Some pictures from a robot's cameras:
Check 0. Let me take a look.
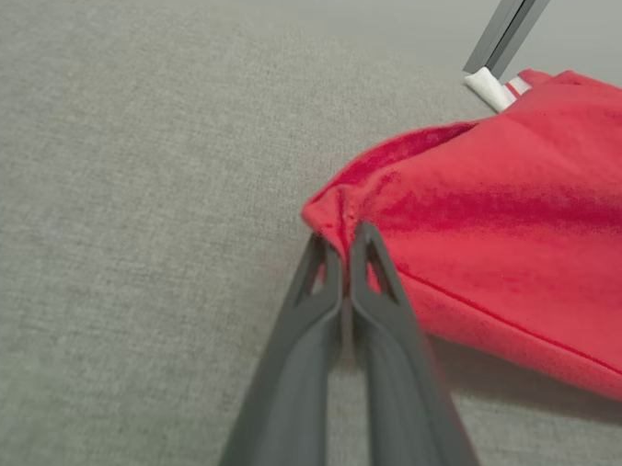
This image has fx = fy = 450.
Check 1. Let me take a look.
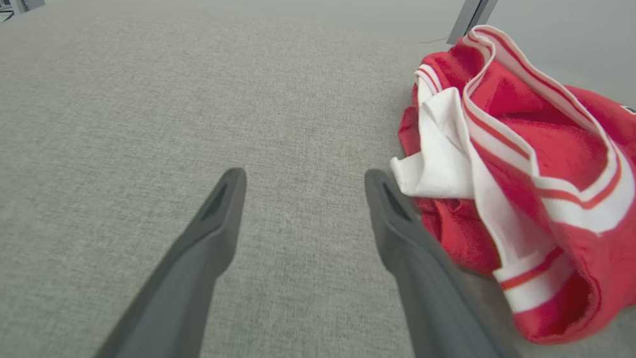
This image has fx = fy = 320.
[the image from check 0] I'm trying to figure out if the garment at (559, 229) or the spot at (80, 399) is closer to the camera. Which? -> spot at (80, 399)
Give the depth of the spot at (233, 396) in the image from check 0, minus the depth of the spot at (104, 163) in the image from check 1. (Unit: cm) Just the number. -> -4.1
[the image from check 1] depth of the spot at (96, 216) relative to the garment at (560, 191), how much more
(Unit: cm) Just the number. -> 3.2
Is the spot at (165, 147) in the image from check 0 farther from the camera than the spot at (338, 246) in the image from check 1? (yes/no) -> yes
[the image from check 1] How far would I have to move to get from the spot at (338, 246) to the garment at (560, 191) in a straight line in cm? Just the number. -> 9.5
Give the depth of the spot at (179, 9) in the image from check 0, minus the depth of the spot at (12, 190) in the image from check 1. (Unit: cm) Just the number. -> 13.1
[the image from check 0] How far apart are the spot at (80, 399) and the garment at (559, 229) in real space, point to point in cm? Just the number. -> 15.7
